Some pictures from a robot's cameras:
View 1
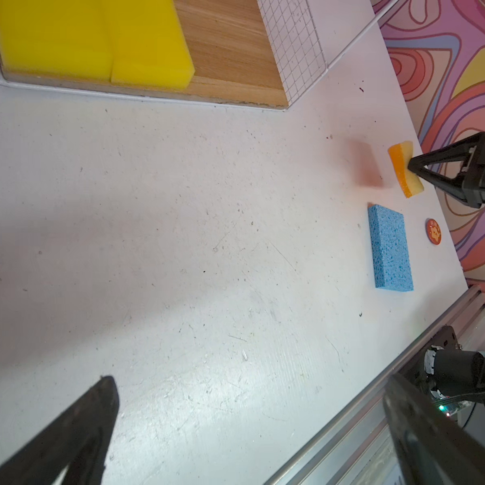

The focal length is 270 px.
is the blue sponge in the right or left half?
right

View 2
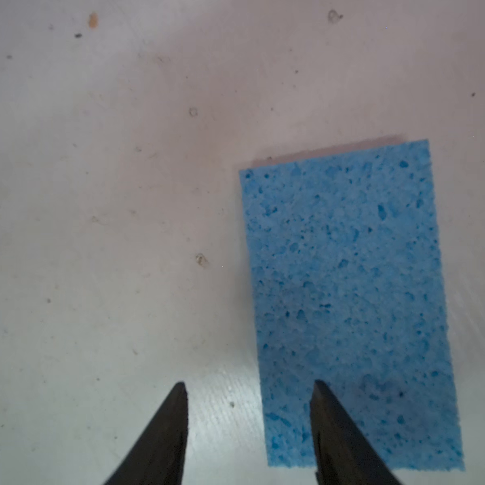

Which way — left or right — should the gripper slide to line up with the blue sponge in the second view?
right

